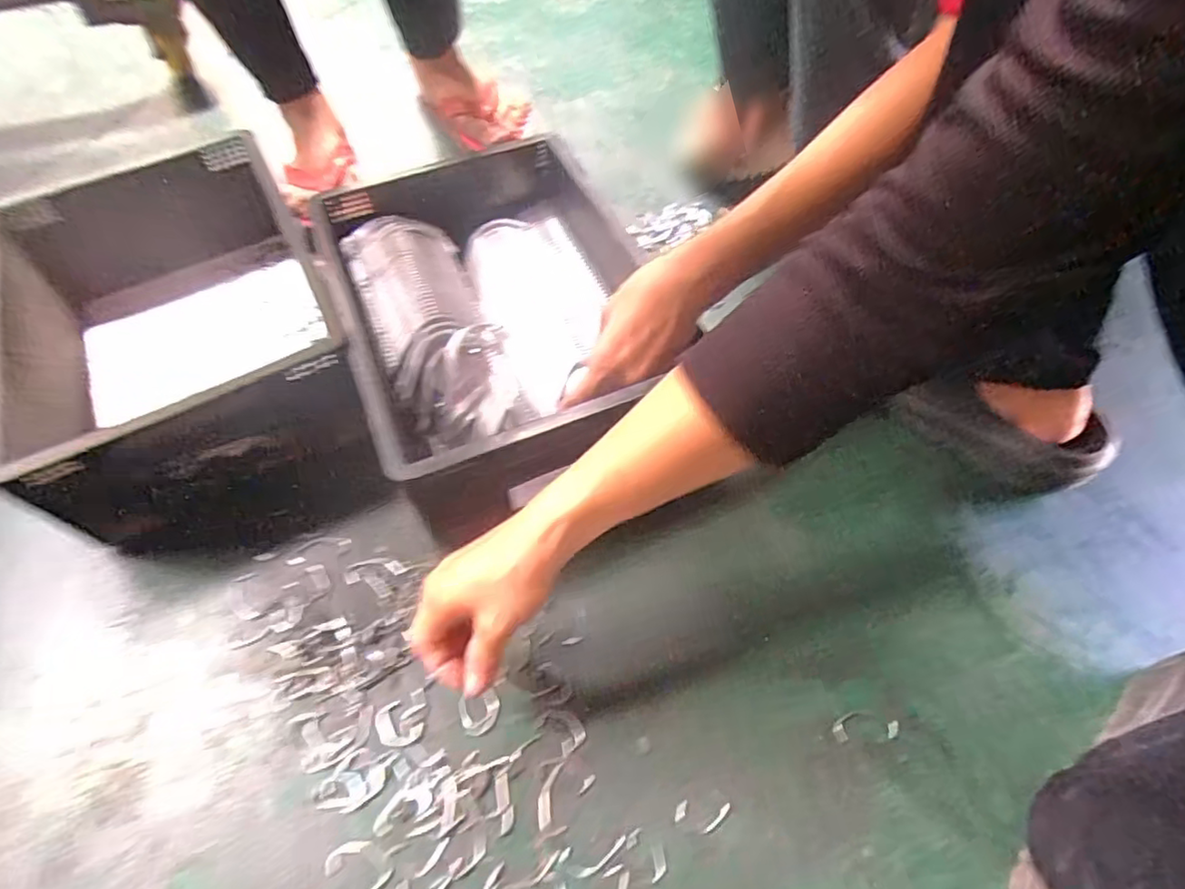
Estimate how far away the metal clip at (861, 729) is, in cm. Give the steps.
Edge pixels: (830, 727), (901, 728)
Physical size ≈ 4.7 cm
Size in pixels = sqrt((901 - 830)^2 + (728 - 727)^2) = 71 px
Focal length ≈ 640 px
Distance = focal length * physical size / size in pixels = 640 * 4.7 / 71 = 42.4 cm
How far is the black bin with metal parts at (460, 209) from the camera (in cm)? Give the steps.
Edge pixels: (348, 350), (643, 258)
Physical size ≈ 27.7 cm
Size in pixels = sqrt((643 - 348)^2 + (350 - 258)^2) = 309 px
Distance = focal length * physical size / size in pixels = 640 * 27.7 / 309 = 57.4 cm
